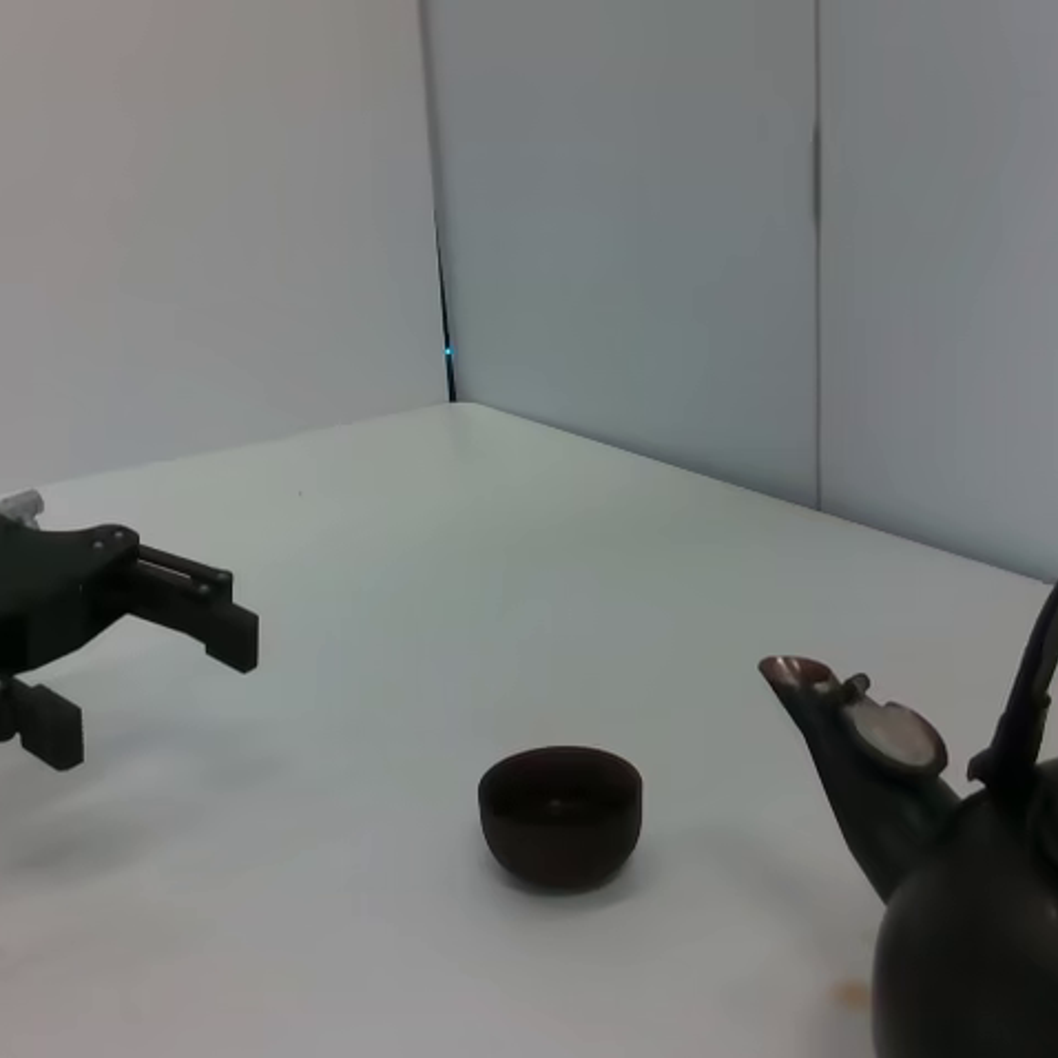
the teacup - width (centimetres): 4.9
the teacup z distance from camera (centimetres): 43.4
